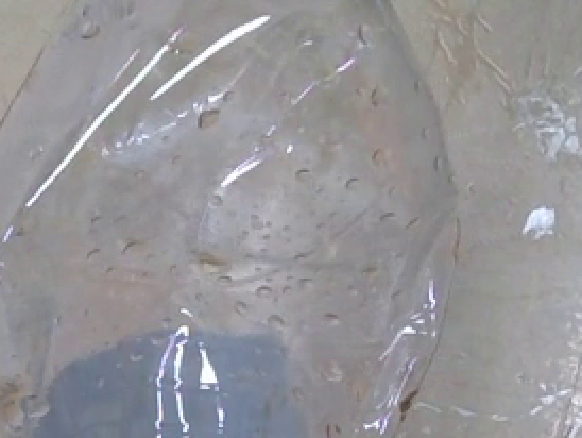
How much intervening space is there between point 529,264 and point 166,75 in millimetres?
210

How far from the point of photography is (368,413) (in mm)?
98

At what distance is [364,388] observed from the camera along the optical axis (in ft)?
0.313

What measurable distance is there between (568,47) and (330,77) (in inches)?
8.49

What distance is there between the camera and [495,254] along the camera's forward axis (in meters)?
0.271

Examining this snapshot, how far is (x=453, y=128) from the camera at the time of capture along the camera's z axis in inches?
11.00

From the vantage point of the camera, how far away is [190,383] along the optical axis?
3.29 inches

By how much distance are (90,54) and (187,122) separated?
0.012 m

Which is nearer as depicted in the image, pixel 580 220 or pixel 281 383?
pixel 281 383

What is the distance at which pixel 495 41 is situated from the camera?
0.283m

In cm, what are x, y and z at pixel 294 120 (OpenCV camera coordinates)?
(0.0, -1.0, 8.5)

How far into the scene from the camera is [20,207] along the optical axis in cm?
8.0

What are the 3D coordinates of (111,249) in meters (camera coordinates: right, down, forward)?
(-0.018, 0.003, 0.081)

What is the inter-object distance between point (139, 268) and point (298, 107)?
0.022 meters

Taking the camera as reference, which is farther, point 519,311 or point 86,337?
point 519,311

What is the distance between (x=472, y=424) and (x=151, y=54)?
0.693 ft

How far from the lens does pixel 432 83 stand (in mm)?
282

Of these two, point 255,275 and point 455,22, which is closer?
point 255,275

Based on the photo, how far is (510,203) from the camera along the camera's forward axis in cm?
27.4

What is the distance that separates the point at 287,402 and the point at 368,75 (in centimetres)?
3.5

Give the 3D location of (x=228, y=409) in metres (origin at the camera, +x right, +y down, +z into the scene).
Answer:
(-0.007, 0.020, 0.085)
